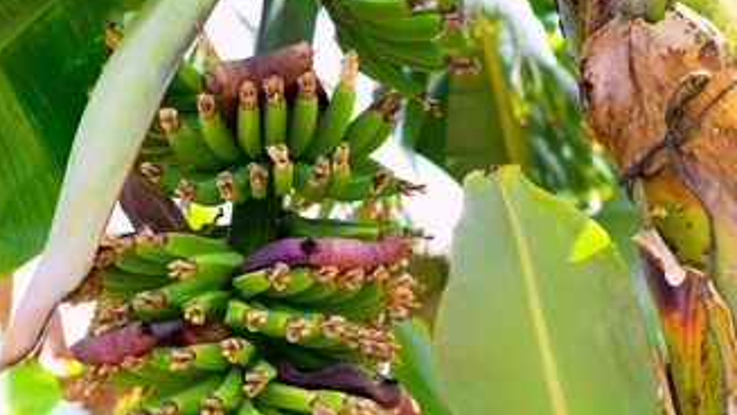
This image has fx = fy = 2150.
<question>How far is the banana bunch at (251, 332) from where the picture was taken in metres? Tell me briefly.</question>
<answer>About 1.68 m from the camera.</answer>
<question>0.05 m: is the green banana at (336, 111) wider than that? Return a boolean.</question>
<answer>false</answer>
